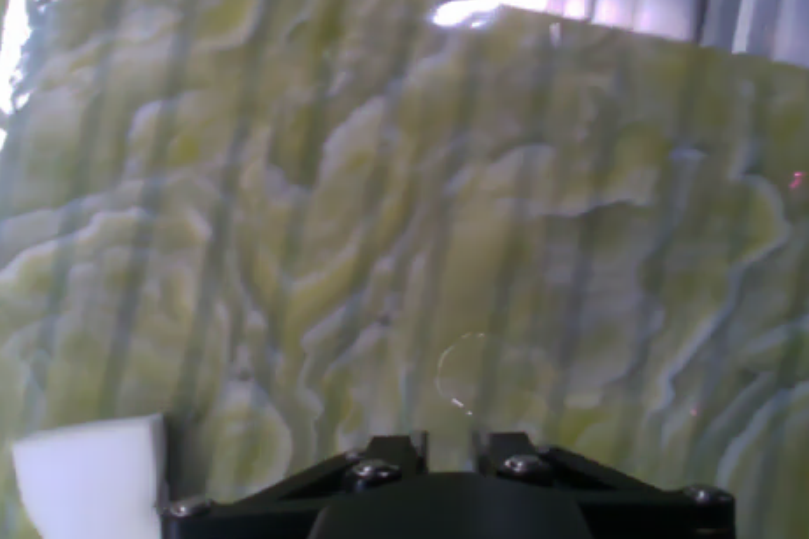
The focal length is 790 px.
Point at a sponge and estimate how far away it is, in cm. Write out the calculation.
Location: (90, 467)
Endpoints: (20, 494), (161, 480)
Apparent size = √((161 − 20)² + (494 − 480)²) = 142 px
True size ≈ 6.9 cm
Depth = focal length × true size ÷ apparent size = 790 × 6.9 ÷ 142 = 38.4 cm
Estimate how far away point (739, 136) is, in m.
0.440
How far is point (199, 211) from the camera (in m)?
0.435
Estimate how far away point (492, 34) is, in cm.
44.0
